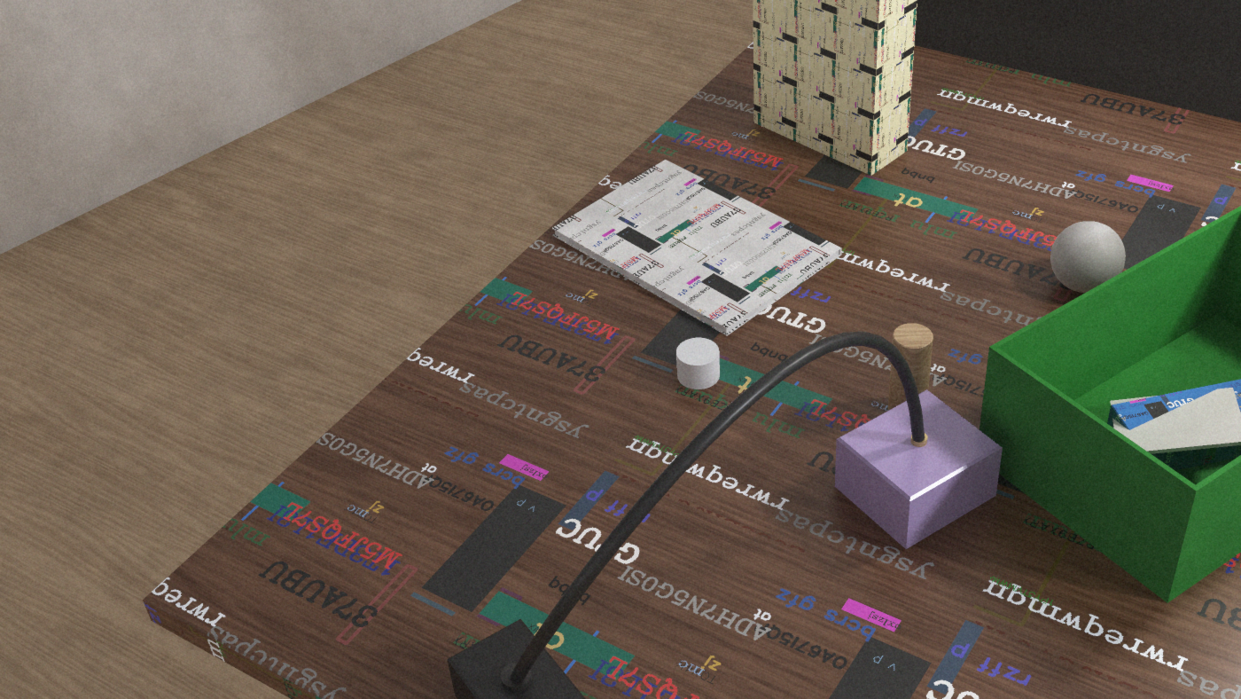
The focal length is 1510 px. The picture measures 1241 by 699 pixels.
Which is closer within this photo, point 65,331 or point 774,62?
point 774,62

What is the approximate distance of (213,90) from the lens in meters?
3.35

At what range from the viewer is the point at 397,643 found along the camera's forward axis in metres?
1.15

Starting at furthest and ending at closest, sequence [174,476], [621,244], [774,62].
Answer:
[174,476]
[774,62]
[621,244]

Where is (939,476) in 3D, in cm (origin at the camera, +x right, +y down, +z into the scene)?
(24.6, 9.8, 116.7)

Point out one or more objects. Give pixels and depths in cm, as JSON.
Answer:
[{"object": "ball", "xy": [1087, 255], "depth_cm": 137.1}, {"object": "book", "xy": [697, 245], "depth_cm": 149.7}]

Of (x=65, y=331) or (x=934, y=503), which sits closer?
(x=934, y=503)

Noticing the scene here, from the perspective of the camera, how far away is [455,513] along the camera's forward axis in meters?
1.25

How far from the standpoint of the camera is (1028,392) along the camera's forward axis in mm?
1167

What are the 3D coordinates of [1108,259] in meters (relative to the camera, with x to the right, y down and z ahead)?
(0.443, -0.082, 1.371)

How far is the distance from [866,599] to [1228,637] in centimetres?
26.2

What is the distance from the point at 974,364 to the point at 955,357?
1.8cm

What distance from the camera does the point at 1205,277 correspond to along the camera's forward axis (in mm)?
1324

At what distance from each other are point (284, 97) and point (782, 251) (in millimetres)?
2268

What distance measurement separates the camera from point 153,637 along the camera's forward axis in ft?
7.67

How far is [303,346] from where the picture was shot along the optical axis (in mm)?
2859

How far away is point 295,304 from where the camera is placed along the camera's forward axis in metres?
2.96

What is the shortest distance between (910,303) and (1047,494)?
279 millimetres
